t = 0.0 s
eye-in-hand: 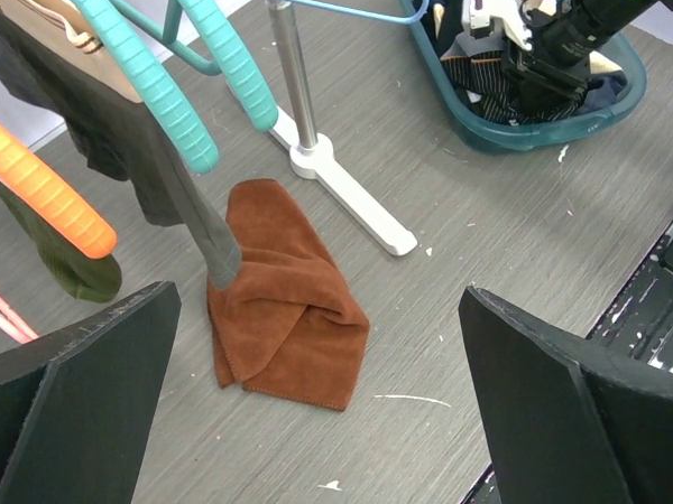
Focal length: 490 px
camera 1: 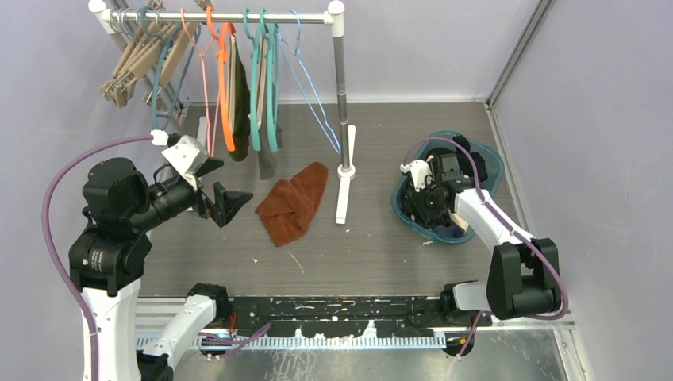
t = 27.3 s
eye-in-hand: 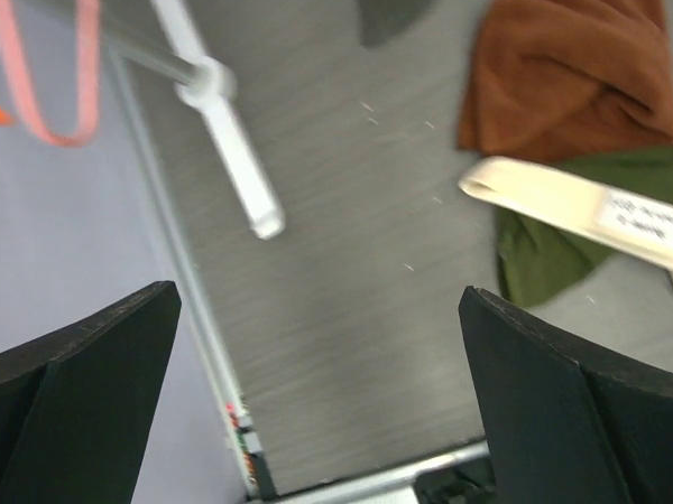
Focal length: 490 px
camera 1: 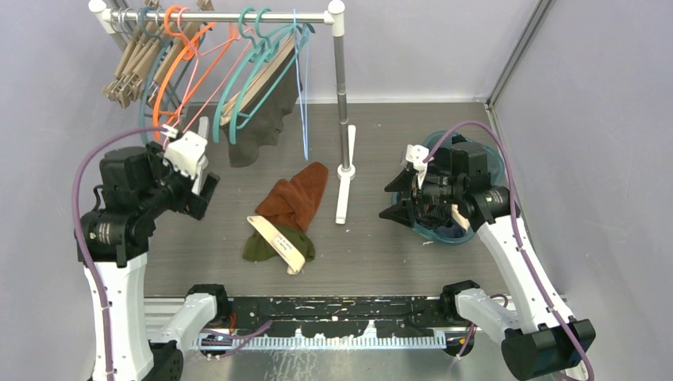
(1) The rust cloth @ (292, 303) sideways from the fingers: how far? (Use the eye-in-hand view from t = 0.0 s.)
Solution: I'd say 1.2 inches to the left.
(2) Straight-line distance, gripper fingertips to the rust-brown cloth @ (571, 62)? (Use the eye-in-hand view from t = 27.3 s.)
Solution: It's 13.2 inches.
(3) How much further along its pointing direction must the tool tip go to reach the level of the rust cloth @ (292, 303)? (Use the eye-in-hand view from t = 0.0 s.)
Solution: 7.8 inches forward.
